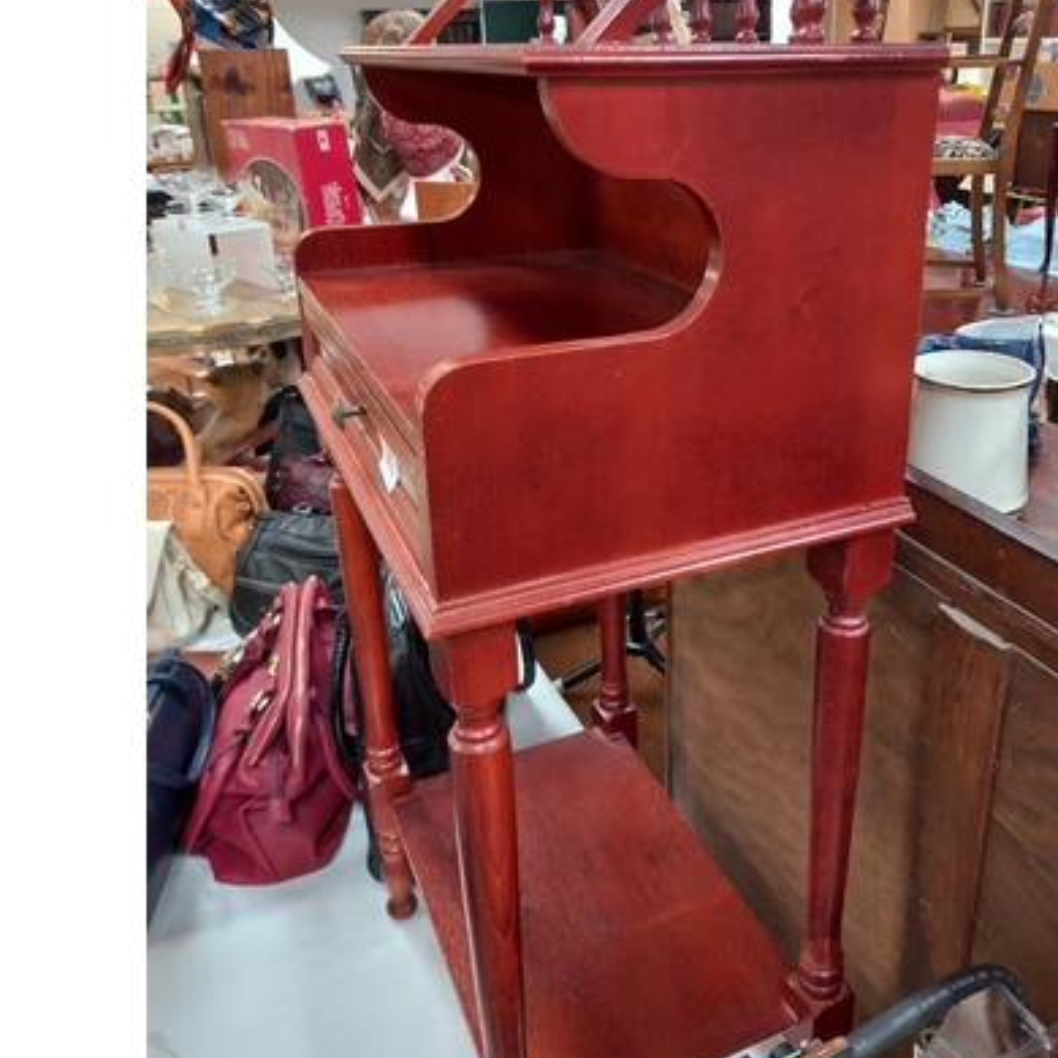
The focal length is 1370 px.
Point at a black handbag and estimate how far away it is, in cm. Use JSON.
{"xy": [172, 758], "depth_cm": 150.2}
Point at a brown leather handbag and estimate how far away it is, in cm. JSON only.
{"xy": [204, 503], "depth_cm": 186.1}
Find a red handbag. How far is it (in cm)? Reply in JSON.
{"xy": [275, 750], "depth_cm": 150.1}
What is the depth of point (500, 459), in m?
0.900
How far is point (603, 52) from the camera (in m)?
0.850
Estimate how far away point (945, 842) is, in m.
1.135
